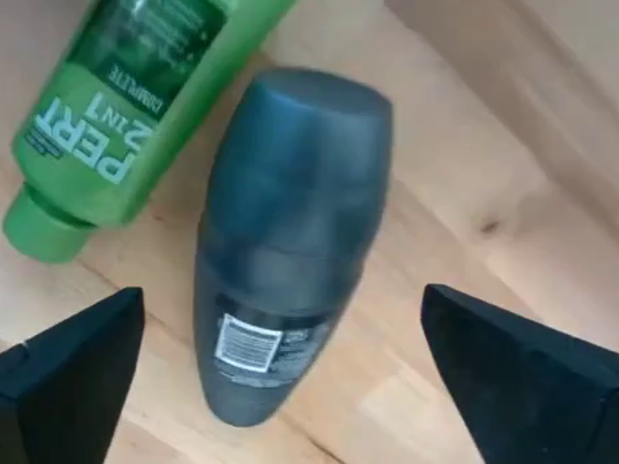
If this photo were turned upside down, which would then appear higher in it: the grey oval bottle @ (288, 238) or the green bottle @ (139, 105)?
the grey oval bottle
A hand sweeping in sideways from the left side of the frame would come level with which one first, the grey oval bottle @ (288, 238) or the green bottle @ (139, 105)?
the green bottle
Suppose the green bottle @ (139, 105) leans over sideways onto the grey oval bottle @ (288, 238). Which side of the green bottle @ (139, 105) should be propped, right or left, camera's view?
right
